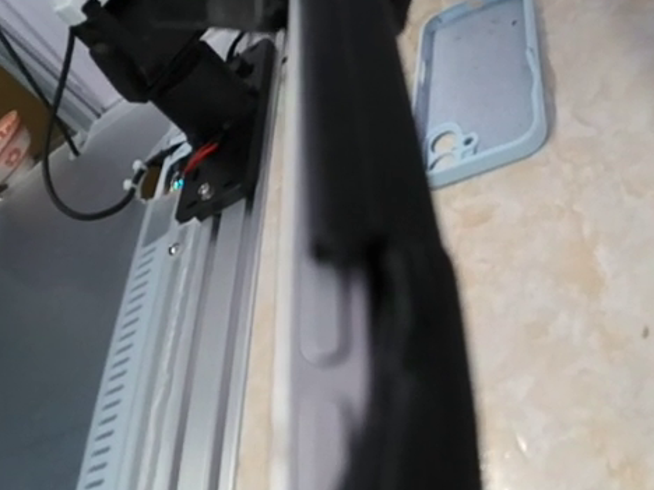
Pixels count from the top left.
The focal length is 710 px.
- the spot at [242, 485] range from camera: 13.0 inches
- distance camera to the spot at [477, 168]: 14.0 inches
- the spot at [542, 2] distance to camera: 16.3 inches
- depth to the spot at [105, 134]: 29.9 inches
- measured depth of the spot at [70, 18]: 17.7 inches
